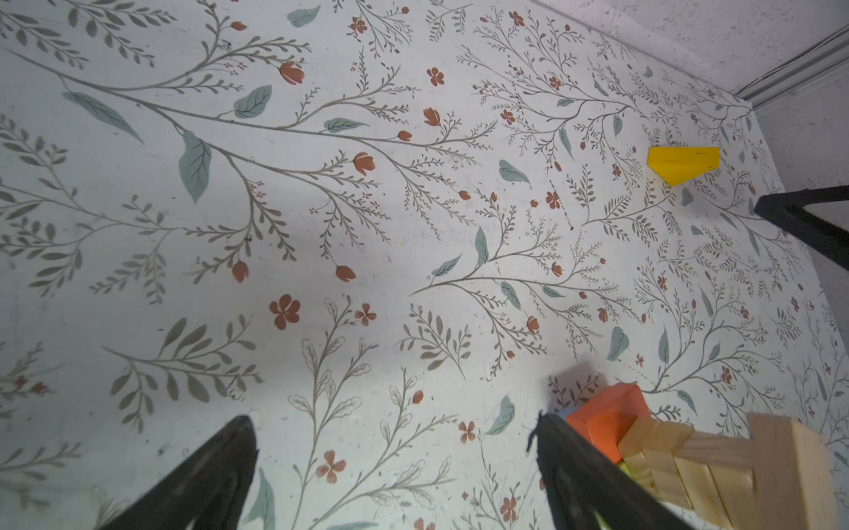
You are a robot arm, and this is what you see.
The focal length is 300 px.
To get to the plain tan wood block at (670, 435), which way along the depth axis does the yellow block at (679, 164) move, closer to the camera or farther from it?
Closer.
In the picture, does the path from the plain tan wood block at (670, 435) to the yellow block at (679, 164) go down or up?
Up.
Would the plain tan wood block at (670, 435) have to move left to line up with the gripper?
Yes.
